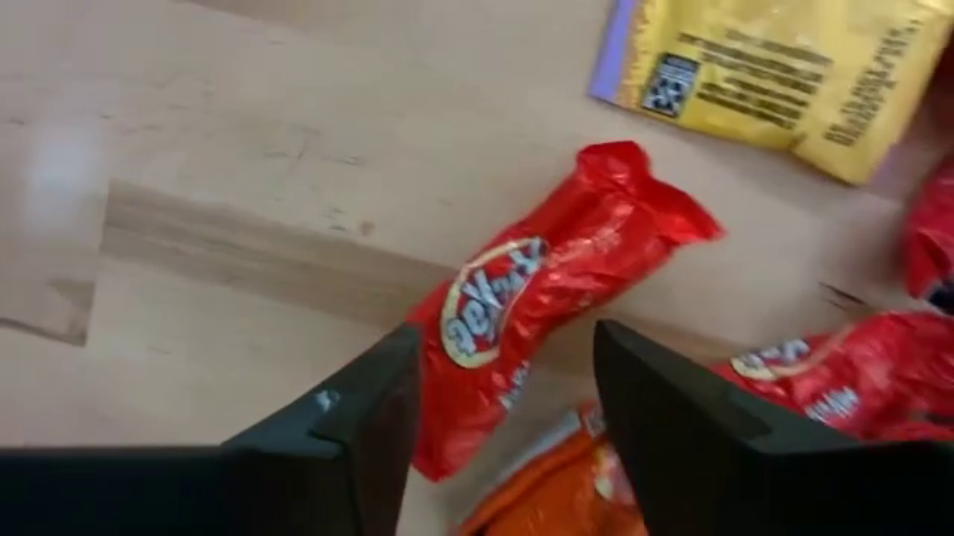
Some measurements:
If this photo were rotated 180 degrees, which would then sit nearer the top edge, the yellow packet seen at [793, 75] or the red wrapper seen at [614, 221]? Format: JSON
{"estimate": "the red wrapper"}

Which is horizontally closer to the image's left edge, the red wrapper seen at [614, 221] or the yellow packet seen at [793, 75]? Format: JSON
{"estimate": "the red wrapper"}

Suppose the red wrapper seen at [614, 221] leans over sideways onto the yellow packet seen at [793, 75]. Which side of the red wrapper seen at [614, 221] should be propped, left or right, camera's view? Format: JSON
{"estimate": "right"}

